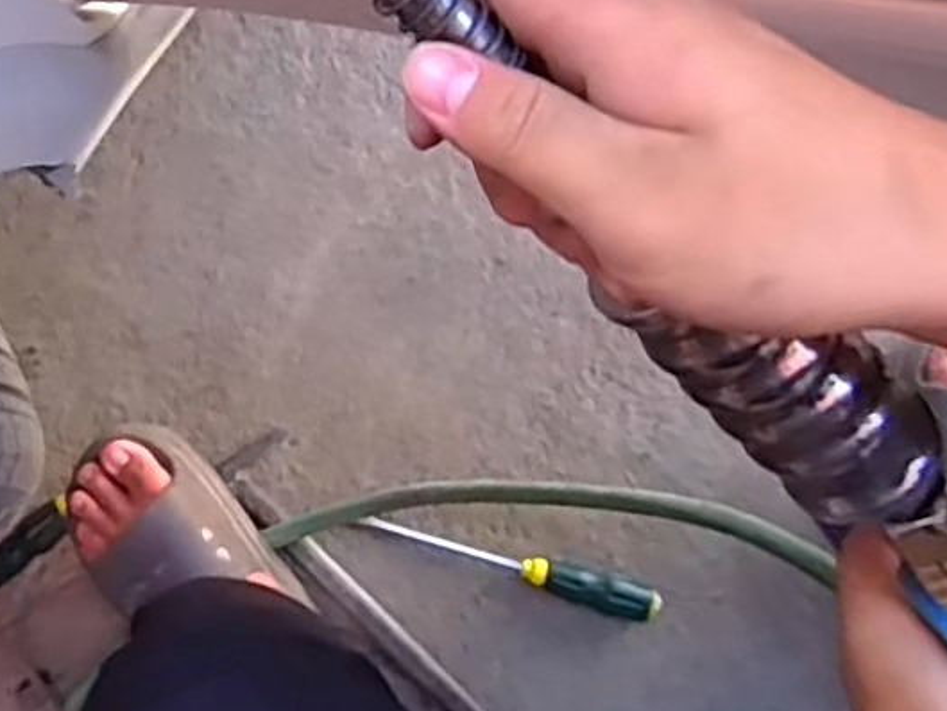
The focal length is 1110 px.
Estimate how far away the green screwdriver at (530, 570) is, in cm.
88.0
